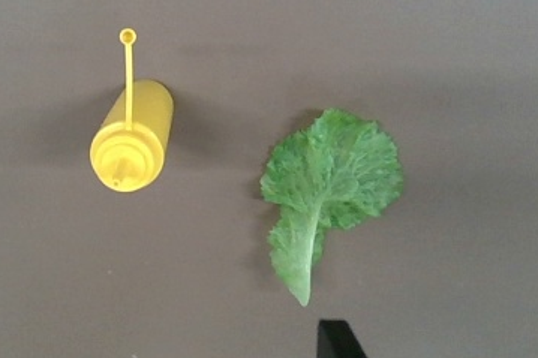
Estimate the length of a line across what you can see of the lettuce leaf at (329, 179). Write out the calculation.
Real size ≈ 14.2 cm
Opposite edges: (272, 248), (376, 124)
Apparent size = √((376 - 272)² + (248 - 124)²) = 162 px
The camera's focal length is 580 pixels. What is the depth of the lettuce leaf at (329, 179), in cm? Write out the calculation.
Distance = focal length · real size / apparent size = 580 · 14.2 / 162 = 50.8 cm
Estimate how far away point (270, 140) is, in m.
0.52
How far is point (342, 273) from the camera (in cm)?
55.0
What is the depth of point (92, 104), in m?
0.51
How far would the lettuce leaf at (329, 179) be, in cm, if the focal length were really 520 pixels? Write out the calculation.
Distance = focal length · real size / apparent size = 520 · 14.2 / 162 = 45.6 cm
